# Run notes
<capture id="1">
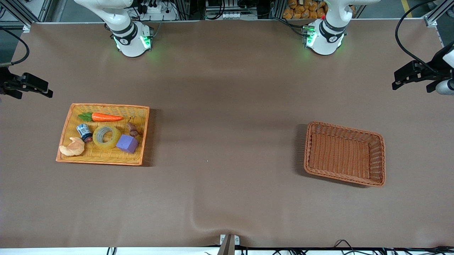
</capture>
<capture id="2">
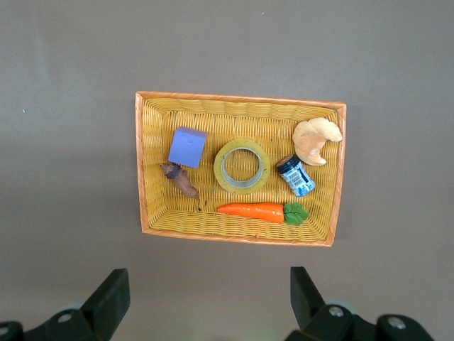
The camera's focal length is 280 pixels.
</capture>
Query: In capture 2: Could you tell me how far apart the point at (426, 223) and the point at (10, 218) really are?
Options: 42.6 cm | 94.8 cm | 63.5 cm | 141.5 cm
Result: 94.8 cm
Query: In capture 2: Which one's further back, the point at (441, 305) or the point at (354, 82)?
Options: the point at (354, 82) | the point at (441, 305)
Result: the point at (441, 305)
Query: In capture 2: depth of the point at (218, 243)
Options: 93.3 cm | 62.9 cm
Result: 62.9 cm
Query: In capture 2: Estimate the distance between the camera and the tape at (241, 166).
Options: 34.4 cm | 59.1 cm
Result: 59.1 cm
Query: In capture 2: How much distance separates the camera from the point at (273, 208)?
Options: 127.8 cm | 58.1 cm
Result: 58.1 cm
